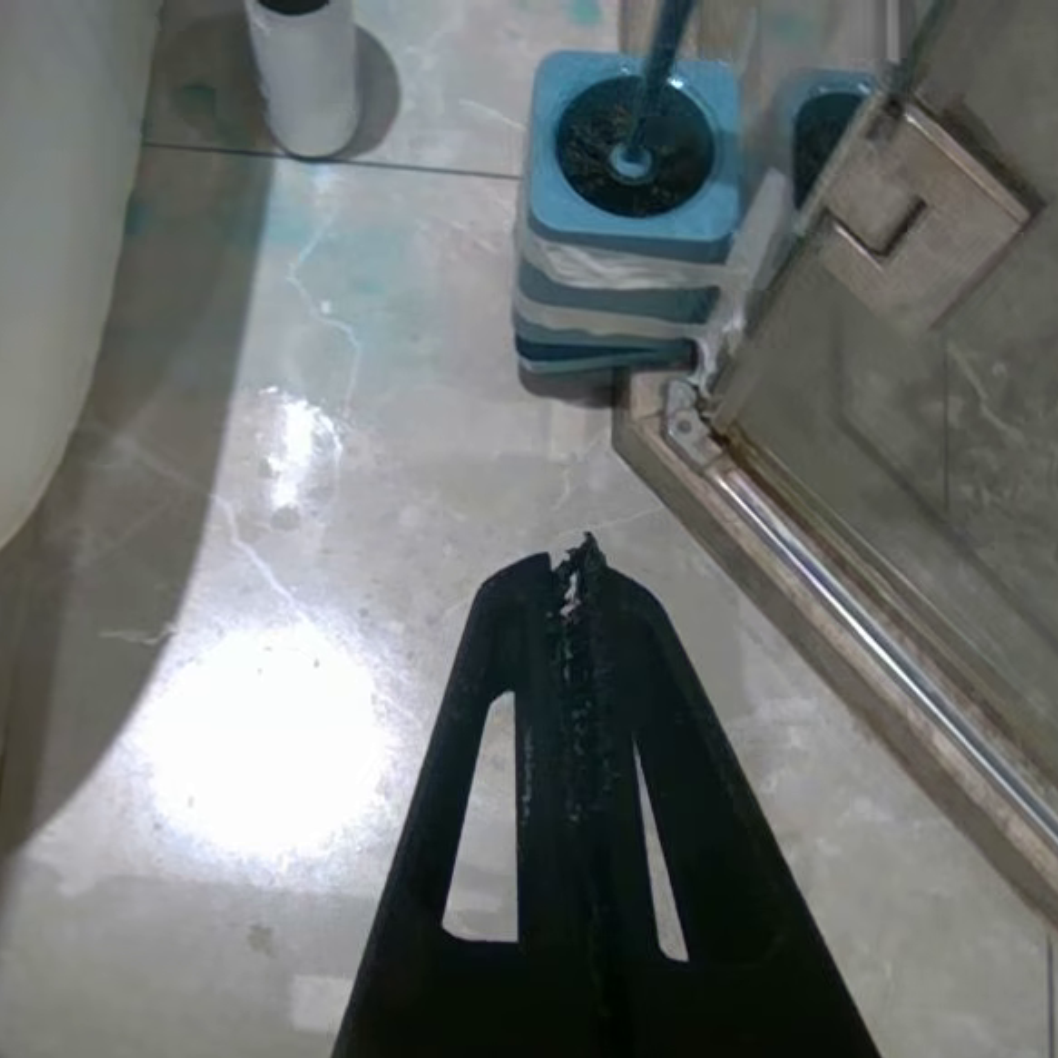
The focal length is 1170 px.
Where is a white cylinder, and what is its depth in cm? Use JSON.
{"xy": [300, 73], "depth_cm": 65.0}
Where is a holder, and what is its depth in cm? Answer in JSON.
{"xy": [619, 231], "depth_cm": 53.2}
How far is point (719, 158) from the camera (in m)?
0.54
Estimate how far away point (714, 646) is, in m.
0.64
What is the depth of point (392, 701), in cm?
63.8
